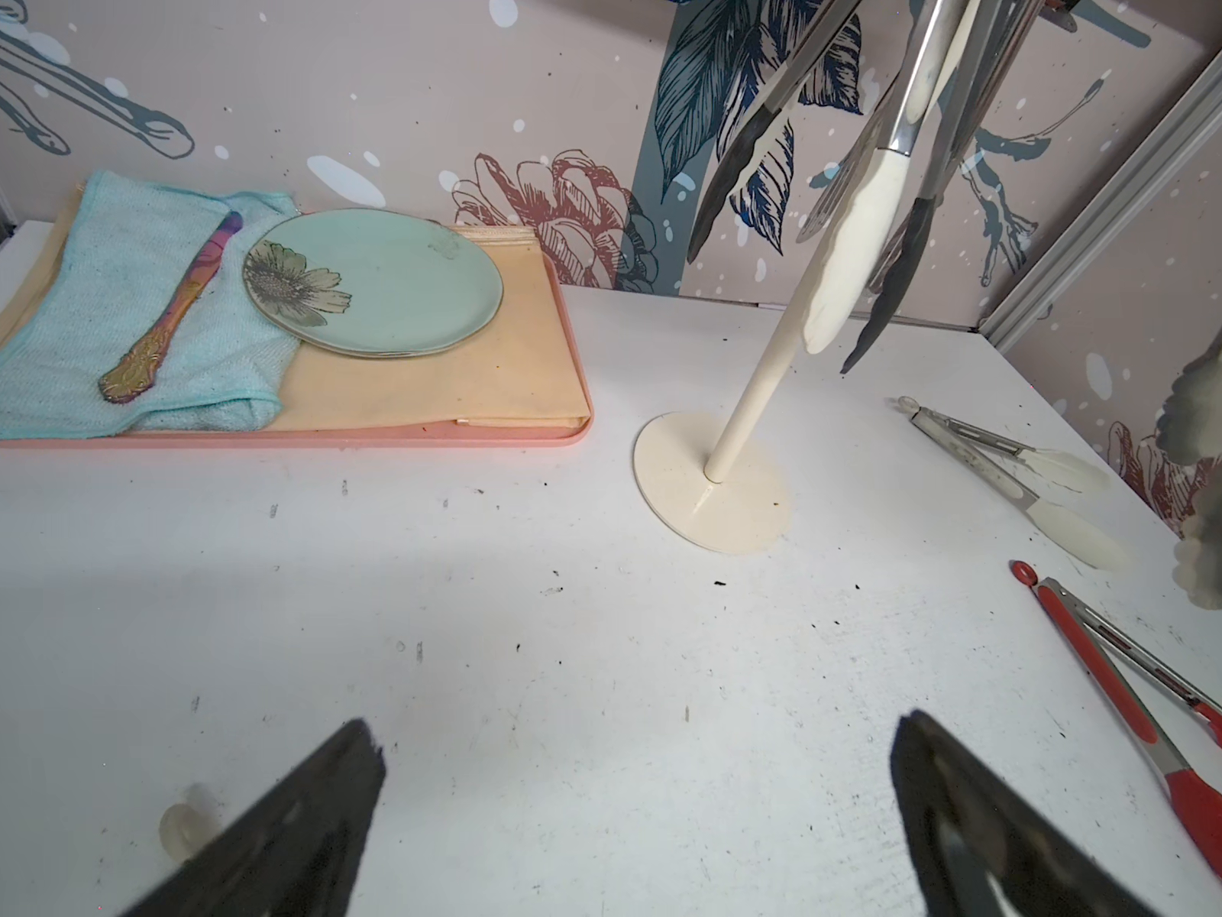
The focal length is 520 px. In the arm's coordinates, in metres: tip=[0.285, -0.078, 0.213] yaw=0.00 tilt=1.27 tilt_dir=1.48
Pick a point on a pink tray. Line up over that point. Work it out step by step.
Pink tray: at (424, 434)
Going straight down, the gripper lands at: (498, 893)
Offset right in the picture ≈ -0.097 m
Offset up in the picture ≈ 0.238 m
Picture right, in the arm's axes = (cos(yaw), sin(yaw)) = (cos(0.00), sin(0.00)) = (1.000, 0.000)
Picture up, in the arm's axes = (-sin(yaw), cos(yaw)) = (0.000, 1.000)
Move = offset right × picture right + offset up × picture up = -0.097 × (1.000, 0.000) + 0.238 × (0.000, 1.000) = (-0.097, 0.238) m
New position = tip + move = (0.285, -0.078) + (-0.097, 0.238) = (0.188, 0.160) m
Length of the move = √((-0.097)² + 0.238²) = 0.257 m
Lined up before moving (within 0.02 m)? 0.257 ≥ 0.02, so no
